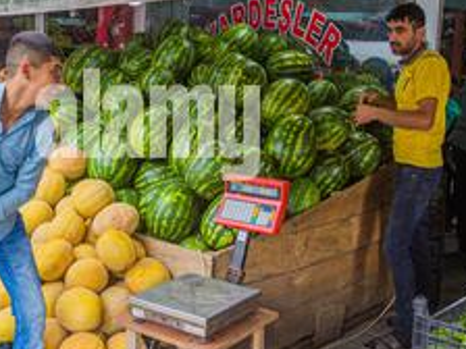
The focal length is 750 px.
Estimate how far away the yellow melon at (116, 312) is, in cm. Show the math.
Edges: (117, 284), (106, 334)
Real size ≈ 29.1 cm
Apparent size = √((117 − 106)² + (334 − 284)²) = 51 px
Distance = focal length × real size ÷ apparent size = 750 × 29.1 ÷ 51 = 427.9 cm
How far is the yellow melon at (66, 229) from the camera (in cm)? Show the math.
Edges: (52, 225), (86, 225)
Real size ≈ 20.7 cm
Apparent size = 86 − 52 = 34 px
Distance = focal length × real size ÷ apparent size = 750 × 20.7 ÷ 34 = 456.6 cm
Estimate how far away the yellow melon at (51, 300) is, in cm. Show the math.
Edges: (50, 282), (54, 317)
Real size ≈ 20.0 cm
Apparent size = √((54 − 50)² + (317 − 282)²) = 35 px
Distance = focal length × real size ÷ apparent size = 750 × 20.0 ÷ 35 = 428.6 cm
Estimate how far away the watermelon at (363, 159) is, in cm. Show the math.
Edges: (360, 131), (360, 179)
Real size ≈ 32.2 cm
Apparent size = 179 − 131 = 48 px
Distance = focal length × real size ÷ apparent size = 750 × 32.2 ÷ 48 = 503.1 cm
